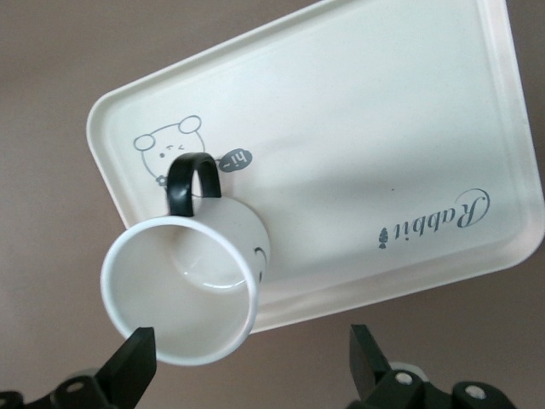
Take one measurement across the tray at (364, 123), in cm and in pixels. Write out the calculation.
Actual size: about 31.5 cm
Edges: (119, 212), (523, 106)
Apparent size = sqrt((523 - 119)^2 + (212 - 106)^2) = 418 px
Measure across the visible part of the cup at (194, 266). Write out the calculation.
Actual size: about 8.5 cm
Edges: (138, 224), (256, 312)
Apparent size = sqrt((256 - 138)^2 + (312 - 224)^2) = 147 px
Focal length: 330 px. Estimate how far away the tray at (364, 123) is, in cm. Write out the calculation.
Distance = focal length * actual size / apparent size = 330 * 31.5 / 418 = 24.9 cm
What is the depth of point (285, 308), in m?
0.28
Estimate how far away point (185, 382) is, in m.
0.31
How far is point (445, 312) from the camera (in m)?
0.27
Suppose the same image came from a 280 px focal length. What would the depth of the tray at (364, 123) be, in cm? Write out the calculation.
Distance = focal length * actual size / apparent size = 280 * 31.5 / 418 = 21.1 cm
